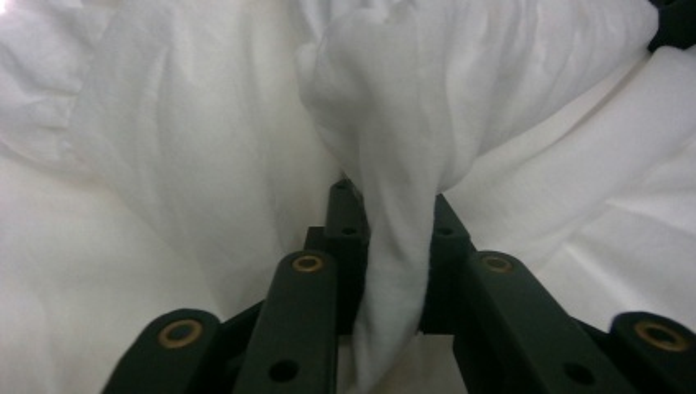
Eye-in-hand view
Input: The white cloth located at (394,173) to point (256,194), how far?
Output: Approx. 0.04 m.
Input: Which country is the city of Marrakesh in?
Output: Marrakesh is in Morocco.
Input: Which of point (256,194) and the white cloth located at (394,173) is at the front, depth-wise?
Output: The white cloth located at (394,173).
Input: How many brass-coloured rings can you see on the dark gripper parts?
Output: Four
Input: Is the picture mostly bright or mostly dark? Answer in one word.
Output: Bright
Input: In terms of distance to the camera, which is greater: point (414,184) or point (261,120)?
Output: Point (261,120).
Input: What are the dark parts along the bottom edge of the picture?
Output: Your gripper's fingers
